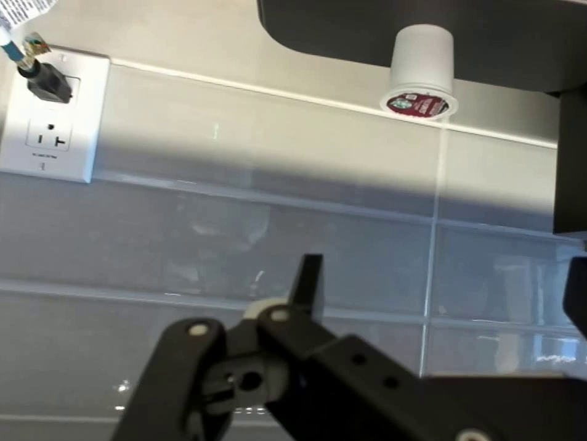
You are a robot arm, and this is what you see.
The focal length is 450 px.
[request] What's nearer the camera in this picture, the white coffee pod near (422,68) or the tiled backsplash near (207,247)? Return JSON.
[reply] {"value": "white coffee pod"}
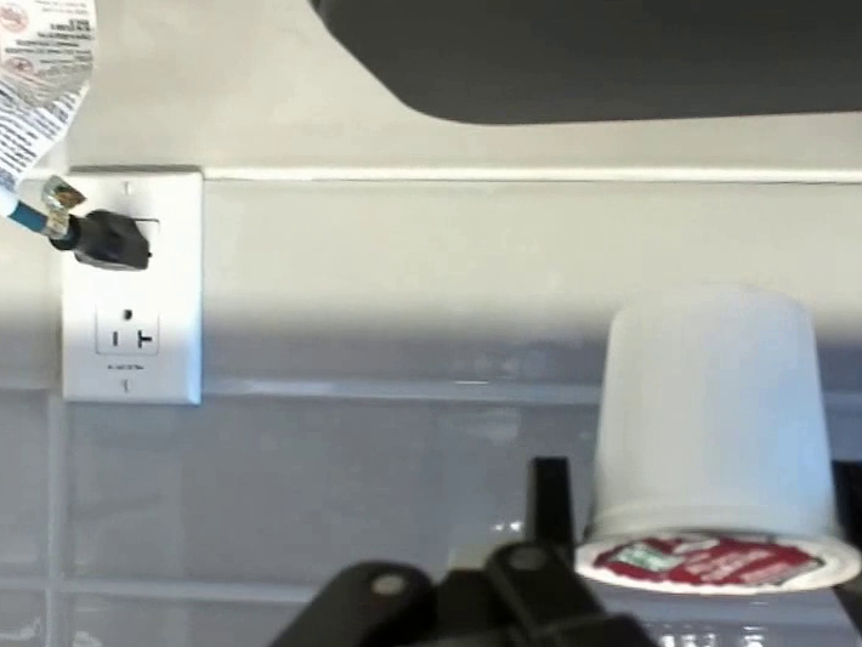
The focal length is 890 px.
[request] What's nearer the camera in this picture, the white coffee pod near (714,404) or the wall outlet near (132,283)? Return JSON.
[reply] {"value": "white coffee pod"}
